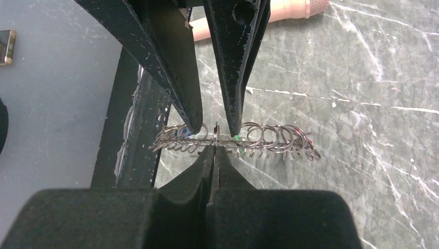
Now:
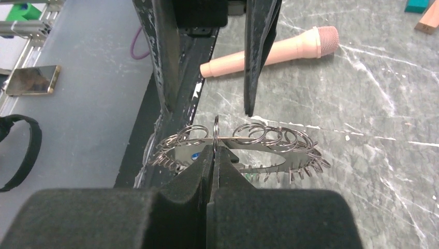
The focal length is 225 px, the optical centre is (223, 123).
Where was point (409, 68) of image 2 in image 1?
[400, 29]
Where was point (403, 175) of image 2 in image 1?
[385, 140]
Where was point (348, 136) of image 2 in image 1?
[335, 102]
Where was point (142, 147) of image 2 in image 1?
[121, 120]
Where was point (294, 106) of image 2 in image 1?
[281, 72]
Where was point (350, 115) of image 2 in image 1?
[337, 81]
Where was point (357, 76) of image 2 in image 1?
[346, 38]
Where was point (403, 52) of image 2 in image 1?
[395, 10]
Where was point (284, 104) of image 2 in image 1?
[270, 70]
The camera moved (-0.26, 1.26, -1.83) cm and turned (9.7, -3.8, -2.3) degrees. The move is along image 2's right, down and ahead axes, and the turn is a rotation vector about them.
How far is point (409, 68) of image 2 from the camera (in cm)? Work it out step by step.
Match in image 1: (400, 29)
Lens distortion: small
Corrected for the turn = (400, 29) rotated by (-9.7, 3.8, 2.3) degrees = (418, 75)
Shift in x = 418 - 409 = 9 px, too small to triangulate
Estimated depth: about 33.8 cm
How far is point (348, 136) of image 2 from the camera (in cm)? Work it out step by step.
Match in image 1: (335, 102)
Lens distortion: small
Corrected for the turn = (335, 102) rotated by (-9.7, 3.8, 2.3) degrees = (354, 145)
Shift in y = 145 - 136 = 9 px, too small to triangulate
Estimated depth: about 33.4 cm
